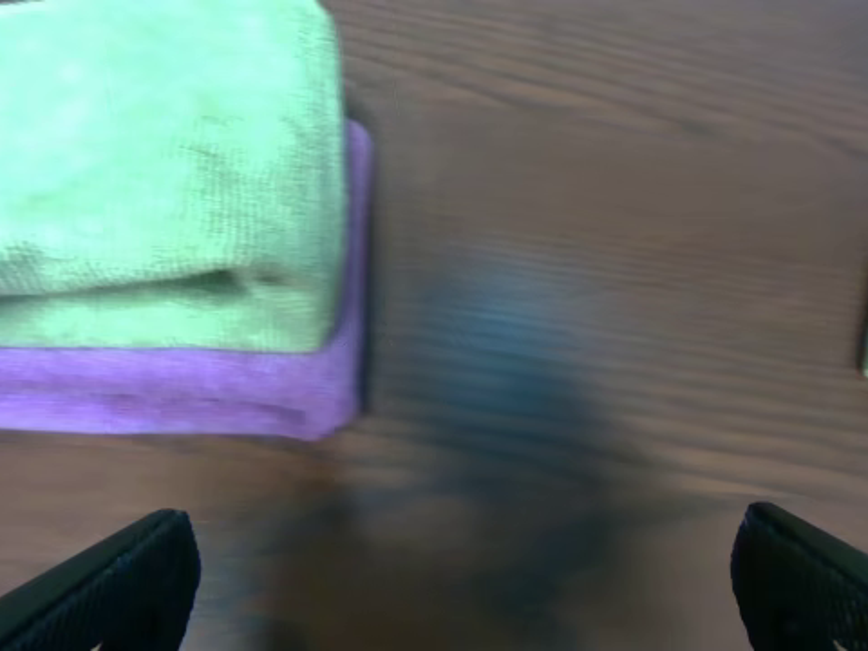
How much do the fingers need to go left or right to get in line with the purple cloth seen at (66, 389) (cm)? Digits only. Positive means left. 10.8
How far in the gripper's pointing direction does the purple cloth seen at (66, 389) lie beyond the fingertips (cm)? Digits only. 6.8
